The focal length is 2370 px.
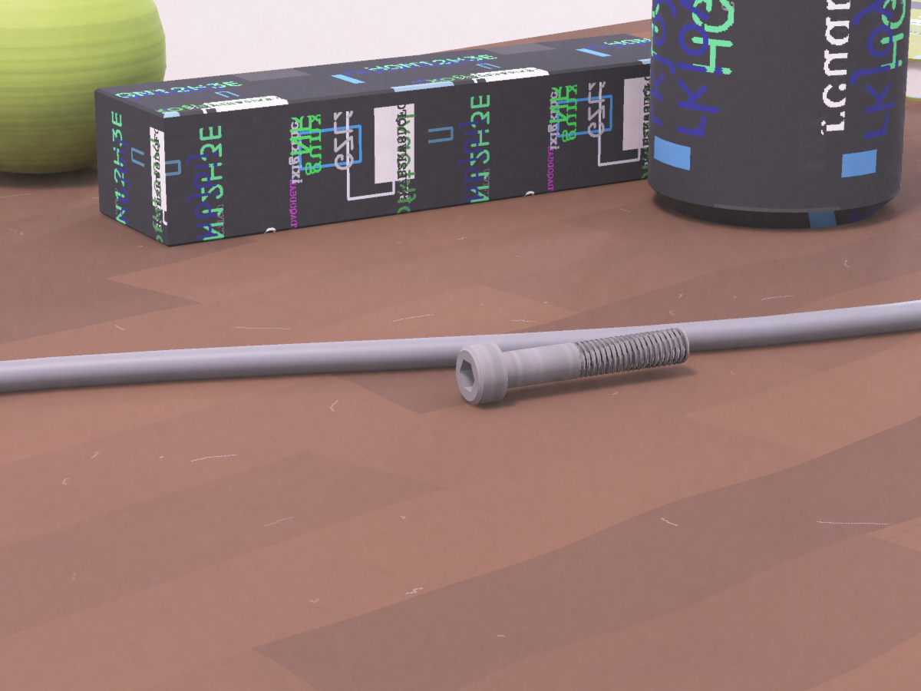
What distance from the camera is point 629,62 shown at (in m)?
0.69

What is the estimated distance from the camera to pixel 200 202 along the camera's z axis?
623mm

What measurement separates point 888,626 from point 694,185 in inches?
10.75

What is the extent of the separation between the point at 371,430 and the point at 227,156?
165mm

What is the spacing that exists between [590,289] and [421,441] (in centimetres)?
12.1

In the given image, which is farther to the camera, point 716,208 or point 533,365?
point 716,208

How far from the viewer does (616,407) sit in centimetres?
49.4

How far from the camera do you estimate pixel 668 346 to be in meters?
0.51

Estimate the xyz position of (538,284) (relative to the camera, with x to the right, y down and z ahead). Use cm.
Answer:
(1.9, -1.5, 58.7)

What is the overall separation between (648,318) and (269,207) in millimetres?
126

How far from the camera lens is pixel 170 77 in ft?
10.70

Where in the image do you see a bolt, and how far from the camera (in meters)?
(562, 362), 0.499 meters

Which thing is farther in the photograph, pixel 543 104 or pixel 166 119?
pixel 543 104

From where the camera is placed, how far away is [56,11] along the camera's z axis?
66.8 centimetres

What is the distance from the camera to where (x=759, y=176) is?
0.63 meters

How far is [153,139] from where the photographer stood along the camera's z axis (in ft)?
2.03

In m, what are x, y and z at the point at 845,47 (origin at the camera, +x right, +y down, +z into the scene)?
(0.102, -0.078, 0.625)

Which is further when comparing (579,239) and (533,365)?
(579,239)
